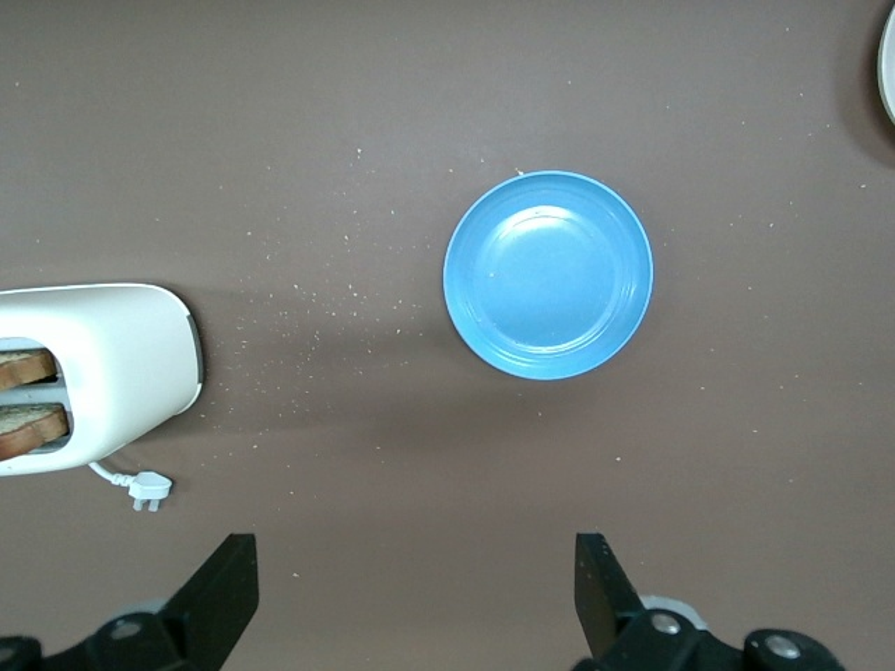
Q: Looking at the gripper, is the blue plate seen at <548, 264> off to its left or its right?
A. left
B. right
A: B
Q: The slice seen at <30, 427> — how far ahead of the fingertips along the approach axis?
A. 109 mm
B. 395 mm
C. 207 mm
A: C
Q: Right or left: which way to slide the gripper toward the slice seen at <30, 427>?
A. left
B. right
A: A
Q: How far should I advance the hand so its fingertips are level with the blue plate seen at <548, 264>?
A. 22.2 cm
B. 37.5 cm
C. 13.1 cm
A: B
